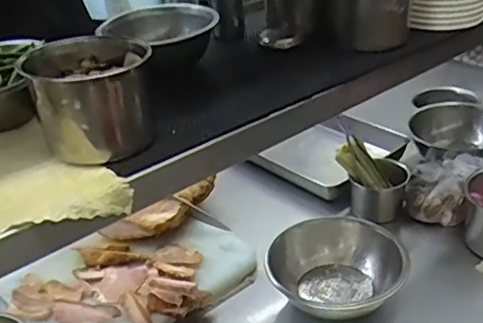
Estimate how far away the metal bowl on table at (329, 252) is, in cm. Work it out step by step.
Edges: (264, 268), (409, 268)
Real size: about 24.3 cm
Size in the image = 409 - 264 = 145 px
Focal length: about 540 px
Depth = focal length * real size / size in the image = 540 * 24.3 / 145 = 90.5 cm
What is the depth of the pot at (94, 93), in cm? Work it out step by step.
Edges: (18, 71), (147, 71)
Real size: about 12.7 cm
Size in the image = 147 - 18 = 129 px
Depth = focal length * real size / size in the image = 540 * 12.7 / 129 = 53.2 cm
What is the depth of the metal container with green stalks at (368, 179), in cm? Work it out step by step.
Edges: (335, 157), (404, 195)
Real size: about 16.0 cm
Size in the image = sqrt((404 - 335)^2 + (195 - 157)^2) = 79 px
Depth = focal length * real size / size in the image = 540 * 16.0 / 79 = 109.4 cm
